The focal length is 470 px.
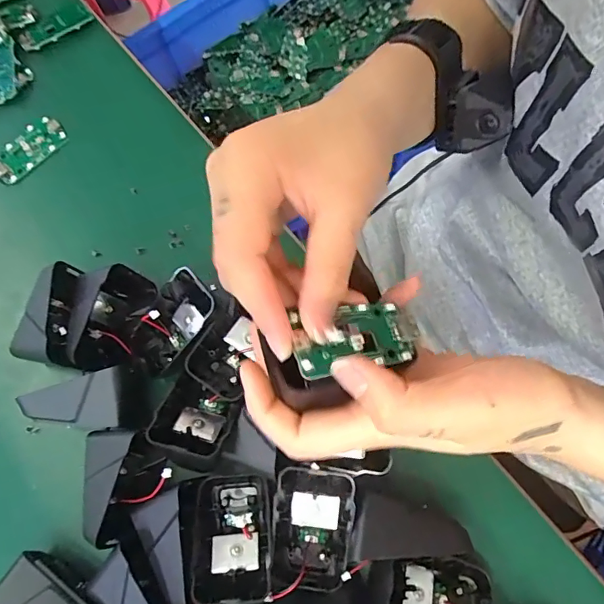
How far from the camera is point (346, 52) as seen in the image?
2.548ft

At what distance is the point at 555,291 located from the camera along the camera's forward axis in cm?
29.5

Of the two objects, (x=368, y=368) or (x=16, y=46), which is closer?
(x=368, y=368)

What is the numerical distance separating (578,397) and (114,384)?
0.813ft

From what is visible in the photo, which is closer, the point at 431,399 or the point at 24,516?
the point at 431,399

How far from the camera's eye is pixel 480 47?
32.2cm

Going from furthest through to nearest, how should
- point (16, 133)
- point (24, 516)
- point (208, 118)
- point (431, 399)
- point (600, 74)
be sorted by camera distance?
point (208, 118), point (16, 133), point (24, 516), point (600, 74), point (431, 399)

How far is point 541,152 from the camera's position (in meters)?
0.25

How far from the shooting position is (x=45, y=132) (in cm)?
39.0

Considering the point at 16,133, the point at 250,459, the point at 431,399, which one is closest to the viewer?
the point at 431,399

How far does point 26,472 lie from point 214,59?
701mm

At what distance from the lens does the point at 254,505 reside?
28.6 centimetres

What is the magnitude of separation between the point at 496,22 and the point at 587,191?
158mm

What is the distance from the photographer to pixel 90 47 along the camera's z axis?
41.6 cm

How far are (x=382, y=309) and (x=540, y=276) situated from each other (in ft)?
0.47

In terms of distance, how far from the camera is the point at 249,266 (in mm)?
187

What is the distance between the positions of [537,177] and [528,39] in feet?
0.22

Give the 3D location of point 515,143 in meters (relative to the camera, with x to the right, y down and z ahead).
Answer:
(0.118, -0.086, 0.265)

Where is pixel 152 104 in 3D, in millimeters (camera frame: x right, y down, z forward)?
(-128, -169, 421)

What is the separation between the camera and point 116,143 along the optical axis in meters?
0.40

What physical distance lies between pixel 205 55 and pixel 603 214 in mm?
750

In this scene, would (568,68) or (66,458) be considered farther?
(66,458)

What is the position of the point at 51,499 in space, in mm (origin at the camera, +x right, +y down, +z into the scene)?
(-165, 130, 302)
